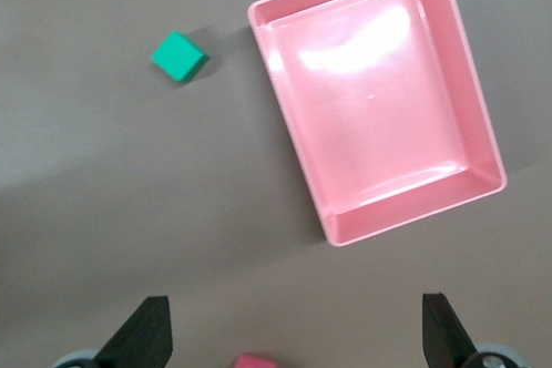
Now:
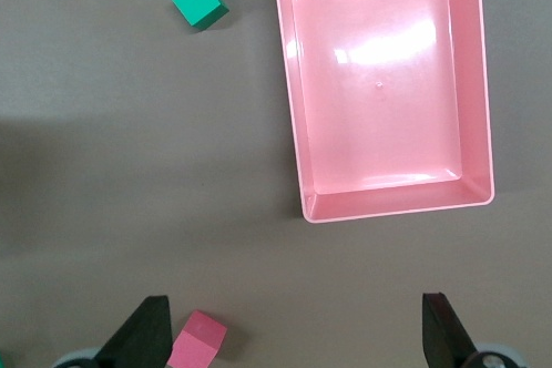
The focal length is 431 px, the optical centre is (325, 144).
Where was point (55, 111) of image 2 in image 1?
[60, 192]
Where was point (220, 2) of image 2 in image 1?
[200, 52]
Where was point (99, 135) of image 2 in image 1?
[108, 206]
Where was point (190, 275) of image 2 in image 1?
[227, 321]
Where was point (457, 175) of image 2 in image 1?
[464, 167]
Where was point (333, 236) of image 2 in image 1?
[358, 252]
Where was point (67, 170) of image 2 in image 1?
[83, 247]
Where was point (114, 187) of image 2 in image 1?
[135, 253]
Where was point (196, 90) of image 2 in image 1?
[195, 141]
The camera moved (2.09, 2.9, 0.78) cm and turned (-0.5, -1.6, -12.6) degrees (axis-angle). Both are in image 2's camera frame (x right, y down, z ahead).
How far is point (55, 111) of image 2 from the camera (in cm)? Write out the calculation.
Same point in image 1: (60, 192)
Lens distortion: small
With the camera's turn undone = (60, 192) rotated by (0.5, 1.6, 12.6) degrees = (73, 131)
Parallax in y = 131 - 111 = 20 px
Pixels from centre = 131 - 144 = -13 px
Depth = (focal length * move down - pixels from centre * move ahead) / parallax = (431 * 2.9 - (-13) * 0.78) / 20 = (1249.9 - (-10.14)) / 20 = 1260.04 / 20 = 63.0 cm
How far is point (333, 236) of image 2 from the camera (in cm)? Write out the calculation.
Same point in image 1: (358, 252)
Lens distortion: small
With the camera's turn undone = (358, 252) rotated by (0.5, 1.6, 12.6) degrees = (346, 254)
Parallax in y = 254 - 236 = 18 px
Pixels from centre = 254 - 144 = 110 px
Depth = (focal length * move down - pixels from centre * move ahead) / parallax = (431 * 2.9 - 110 * 0.78) / 18 = (1249.9 - 85.8) / 18 = 1164.1 / 18 = 64.7 cm
